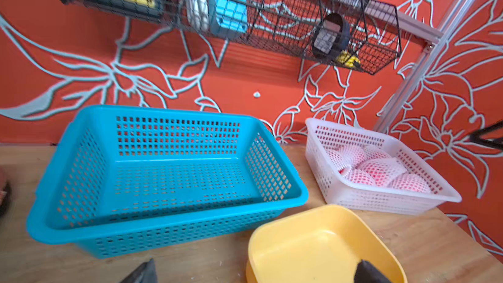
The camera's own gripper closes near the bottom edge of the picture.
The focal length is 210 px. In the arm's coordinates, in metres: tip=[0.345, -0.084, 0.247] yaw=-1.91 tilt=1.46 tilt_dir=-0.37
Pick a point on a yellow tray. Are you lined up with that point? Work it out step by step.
Yellow tray: at (308, 263)
Where the gripper would land if lowered vertically: below the image
Error right in the image ≈ 0.150 m
Error up in the image ≈ 0.152 m
Image right, in the arm's axes = (cos(yaw), sin(yaw)) = (cos(-1.91), sin(-1.91)) = (-0.333, -0.943)
Image up, in the arm's axes = (-sin(yaw), cos(yaw)) = (0.943, -0.333)
Move = error right × image right + error up × image up = 0.150 × (-0.333, -0.943) + 0.152 × (0.943, -0.333) = (0.093, -0.192) m
New position = tip + move = (0.345, -0.084) + (0.093, -0.192) = (0.438, -0.276) m
Distance to move = √(0.093² + (-0.192)²) = 0.213 m
Lined up (within 0.02 m)? 0.213 ≥ 0.02, so no
